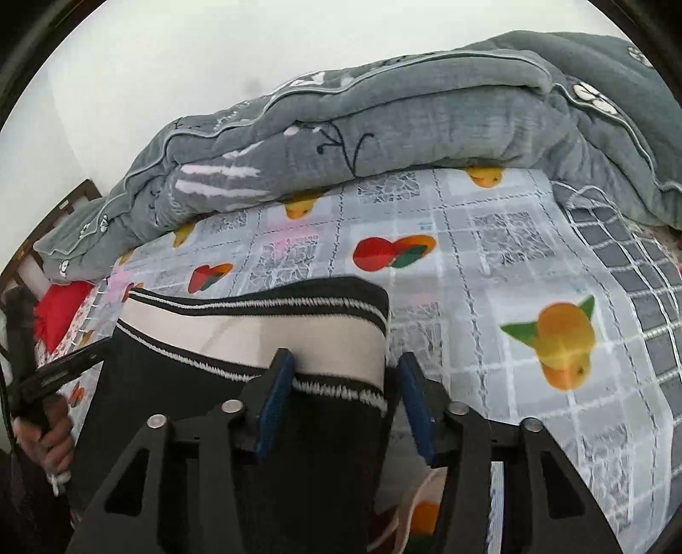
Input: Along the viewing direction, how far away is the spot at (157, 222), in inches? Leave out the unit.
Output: 17.0
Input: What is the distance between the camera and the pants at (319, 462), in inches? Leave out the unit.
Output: 3.7
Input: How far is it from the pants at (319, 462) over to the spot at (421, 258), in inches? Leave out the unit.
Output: 7.4
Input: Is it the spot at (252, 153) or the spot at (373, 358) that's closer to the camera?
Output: spot at (373, 358)
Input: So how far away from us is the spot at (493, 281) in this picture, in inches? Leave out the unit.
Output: 7.4
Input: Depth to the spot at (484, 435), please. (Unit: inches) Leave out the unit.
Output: 2.5
